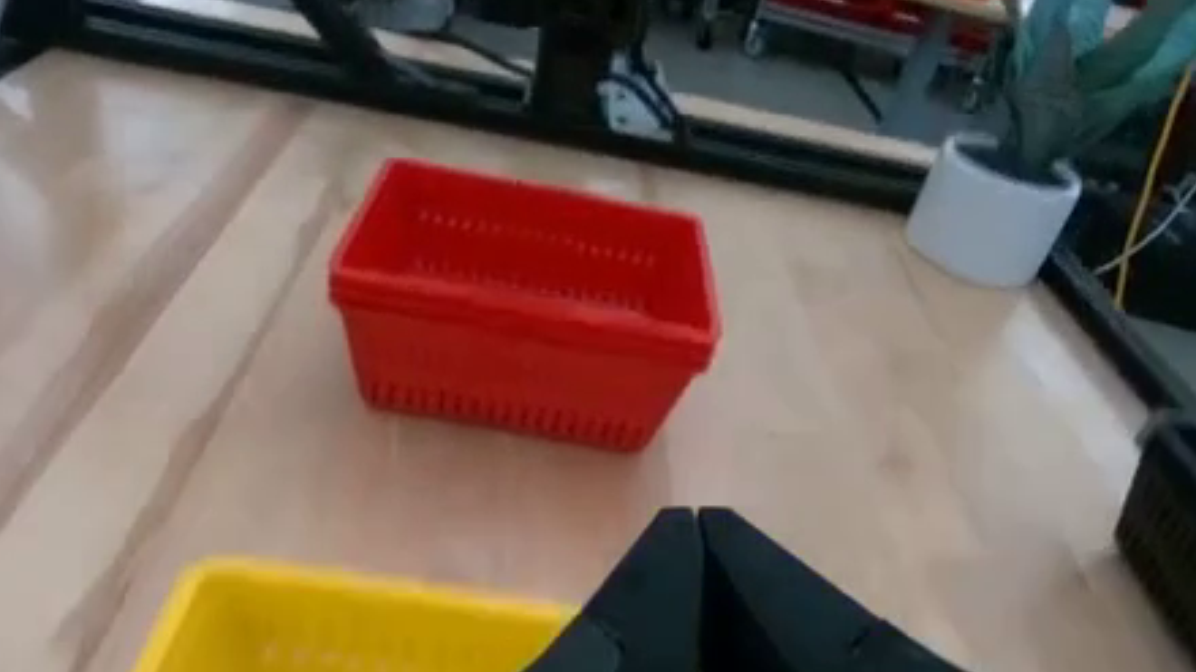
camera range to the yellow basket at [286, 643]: 0.207 m
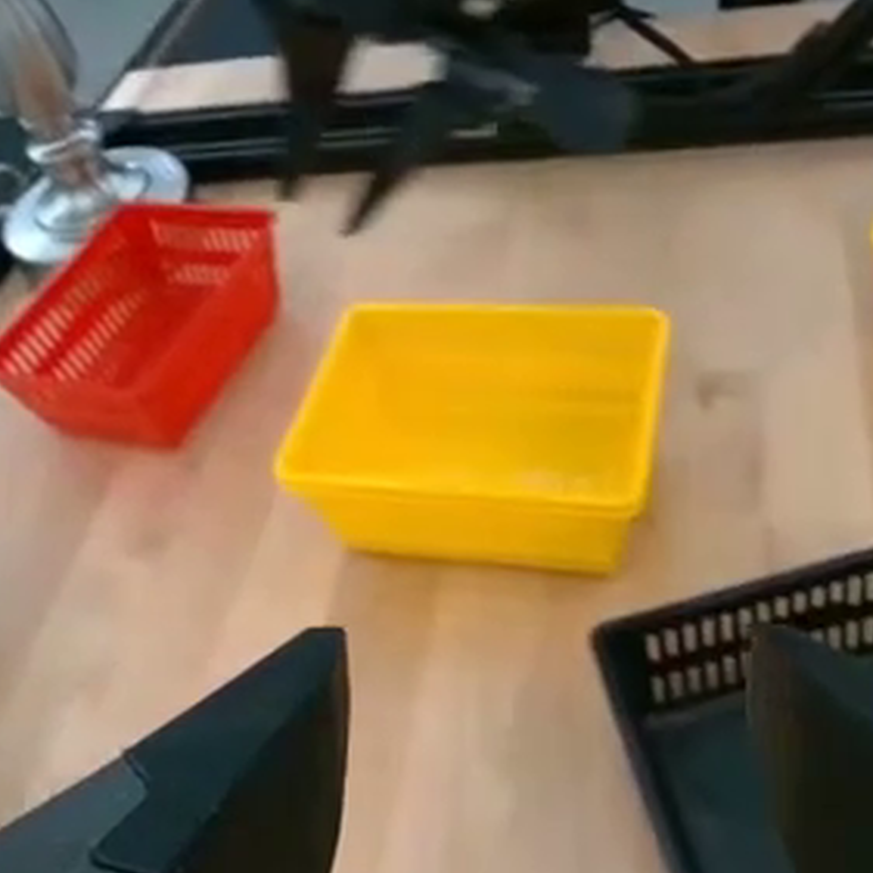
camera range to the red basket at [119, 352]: 0.600 m
